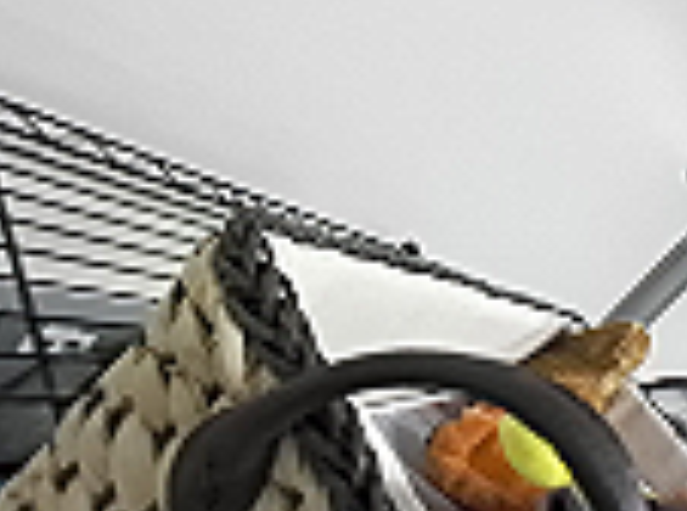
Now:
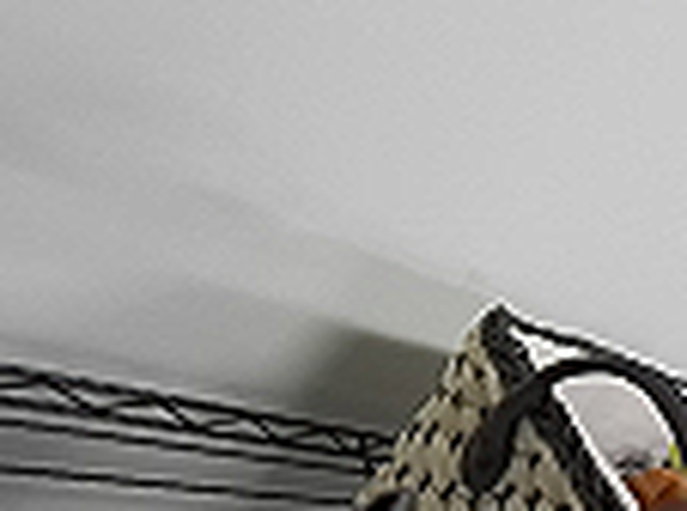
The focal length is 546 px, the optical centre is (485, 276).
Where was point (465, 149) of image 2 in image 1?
out of view
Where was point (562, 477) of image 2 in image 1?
moved
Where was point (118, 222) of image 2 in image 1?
out of view
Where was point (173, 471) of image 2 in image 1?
out of view
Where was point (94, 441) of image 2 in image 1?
out of view
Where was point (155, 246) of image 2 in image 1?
out of view
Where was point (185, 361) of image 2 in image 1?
out of view
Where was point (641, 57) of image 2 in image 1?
out of view
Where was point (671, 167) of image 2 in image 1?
out of view
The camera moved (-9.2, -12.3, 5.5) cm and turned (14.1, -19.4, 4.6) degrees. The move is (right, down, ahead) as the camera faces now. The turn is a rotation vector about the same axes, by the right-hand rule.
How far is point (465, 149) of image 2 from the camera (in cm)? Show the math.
Same point in image 1: out of view, so can't triangulate
Estimated depth ≈ 41.7 cm
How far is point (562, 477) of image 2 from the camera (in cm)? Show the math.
Same point in image 1: it moved, so can't triangulate
Estimated depth ≈ 23.1 cm
